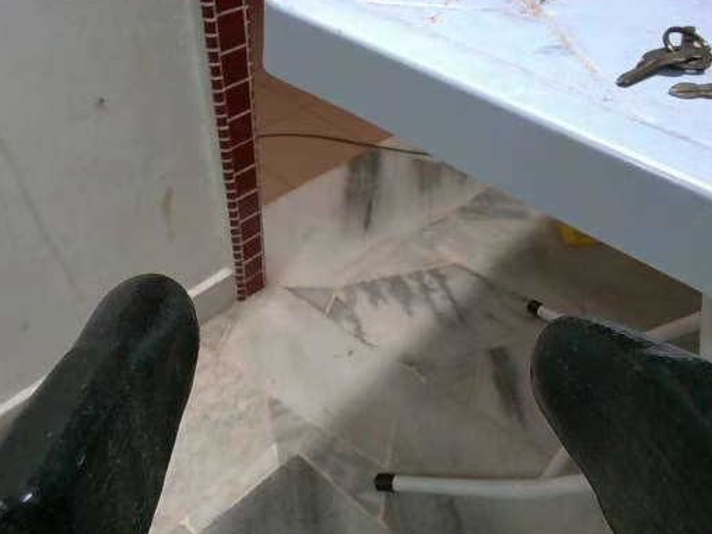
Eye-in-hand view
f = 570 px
For pixel (665, 108) and pixel (79, 234), whose distance to the camera is larger?
(A) pixel (665, 108) (B) pixel (79, 234)
=> B
Which one is more distant from the lens: pixel (439, 428) or pixel (253, 297)?
(A) pixel (439, 428) (B) pixel (253, 297)
=> B
Which is at less depth: pixel (188, 319) or pixel (424, 234)?
(A) pixel (424, 234) (B) pixel (188, 319)
=> B
Camera-to-pixel (318, 273) range?
(A) 70.4 cm (B) 112.6 cm
=> B
